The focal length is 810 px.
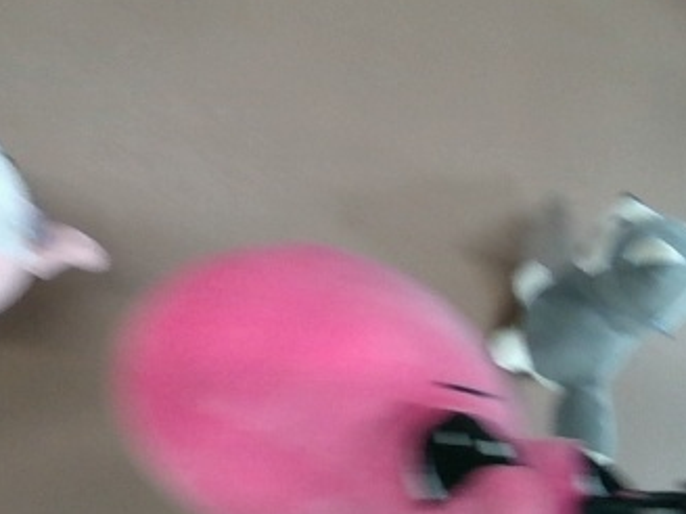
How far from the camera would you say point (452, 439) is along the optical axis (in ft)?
1.354

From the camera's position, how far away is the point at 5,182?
1.246 ft

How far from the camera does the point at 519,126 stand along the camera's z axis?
2.706 ft

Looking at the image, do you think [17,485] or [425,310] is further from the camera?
[17,485]

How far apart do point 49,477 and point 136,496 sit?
75mm

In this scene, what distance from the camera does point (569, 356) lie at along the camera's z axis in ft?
2.641

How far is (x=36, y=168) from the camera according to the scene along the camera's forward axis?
534mm

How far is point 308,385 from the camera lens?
40.6 centimetres

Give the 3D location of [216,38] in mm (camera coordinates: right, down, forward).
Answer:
(-96, -165, 609)

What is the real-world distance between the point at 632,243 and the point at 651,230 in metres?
0.019

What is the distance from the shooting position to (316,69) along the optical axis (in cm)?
66.8

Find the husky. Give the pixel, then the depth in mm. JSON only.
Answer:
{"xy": [607, 314], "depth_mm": 777}

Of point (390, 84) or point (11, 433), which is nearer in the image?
point (11, 433)

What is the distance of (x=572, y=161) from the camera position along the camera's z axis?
0.880m

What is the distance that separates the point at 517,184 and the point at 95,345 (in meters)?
0.456

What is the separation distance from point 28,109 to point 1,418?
21.4 cm

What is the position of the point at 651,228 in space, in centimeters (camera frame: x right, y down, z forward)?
(27.0, -2.4, 75.8)

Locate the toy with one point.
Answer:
(304, 408)

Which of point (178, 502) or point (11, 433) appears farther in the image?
point (178, 502)
